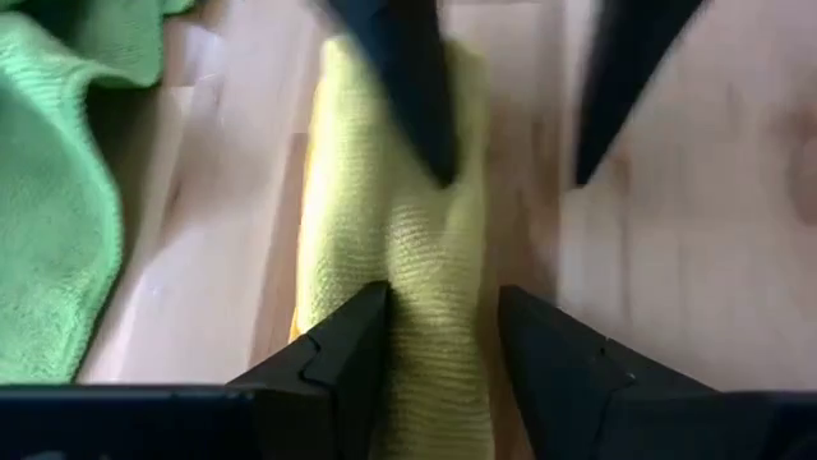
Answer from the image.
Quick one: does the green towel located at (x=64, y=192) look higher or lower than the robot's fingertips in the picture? Higher.
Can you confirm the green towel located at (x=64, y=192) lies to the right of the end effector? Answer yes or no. No.
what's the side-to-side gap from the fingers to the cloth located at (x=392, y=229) Left 1.5 cm.
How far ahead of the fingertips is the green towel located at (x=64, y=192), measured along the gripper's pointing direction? 3.5 cm.
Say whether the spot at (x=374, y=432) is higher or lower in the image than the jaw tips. Lower.
